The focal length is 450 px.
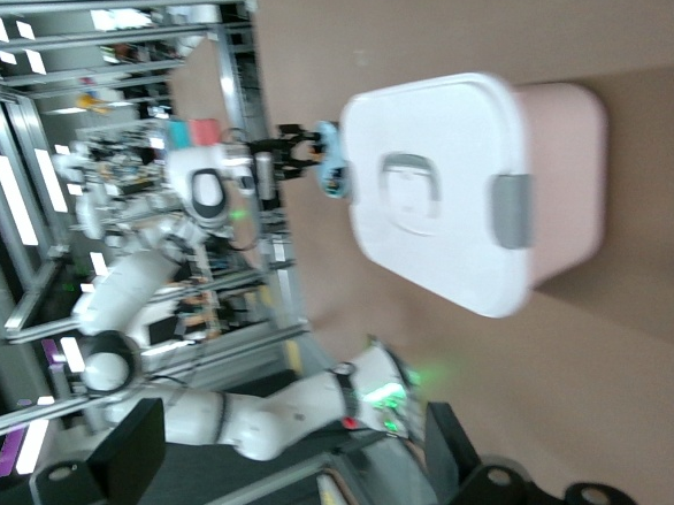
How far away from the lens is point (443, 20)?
61.7cm

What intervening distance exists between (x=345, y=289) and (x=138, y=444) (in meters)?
1.10

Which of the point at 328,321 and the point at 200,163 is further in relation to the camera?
the point at 328,321

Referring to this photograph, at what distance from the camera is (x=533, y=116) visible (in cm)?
37.4

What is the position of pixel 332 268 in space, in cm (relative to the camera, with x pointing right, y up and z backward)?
(-1.2, -4.6, -127.2)

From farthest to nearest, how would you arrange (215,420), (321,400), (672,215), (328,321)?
(328,321) > (321,400) > (215,420) > (672,215)

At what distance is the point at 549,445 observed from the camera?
635mm

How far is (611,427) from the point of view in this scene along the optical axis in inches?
20.86

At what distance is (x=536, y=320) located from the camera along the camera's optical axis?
59.9cm

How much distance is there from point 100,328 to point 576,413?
700mm

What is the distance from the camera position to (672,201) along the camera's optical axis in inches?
16.01

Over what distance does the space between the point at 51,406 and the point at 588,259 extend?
147.2 centimetres

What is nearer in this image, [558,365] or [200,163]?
[558,365]

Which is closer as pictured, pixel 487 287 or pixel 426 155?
pixel 487 287

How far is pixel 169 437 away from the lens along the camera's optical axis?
761mm

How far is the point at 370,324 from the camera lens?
1123 mm

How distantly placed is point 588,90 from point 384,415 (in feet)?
2.61

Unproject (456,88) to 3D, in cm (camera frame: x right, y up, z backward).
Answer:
(10.9, 15.1, -40.8)

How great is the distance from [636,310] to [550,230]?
15.6 centimetres

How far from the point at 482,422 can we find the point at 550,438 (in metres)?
0.16

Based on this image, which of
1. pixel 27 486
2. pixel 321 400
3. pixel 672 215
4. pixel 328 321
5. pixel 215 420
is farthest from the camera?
pixel 328 321

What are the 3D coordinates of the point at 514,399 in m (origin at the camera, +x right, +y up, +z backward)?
(0.270, -0.224, -0.680)

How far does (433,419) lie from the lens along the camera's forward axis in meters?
0.14
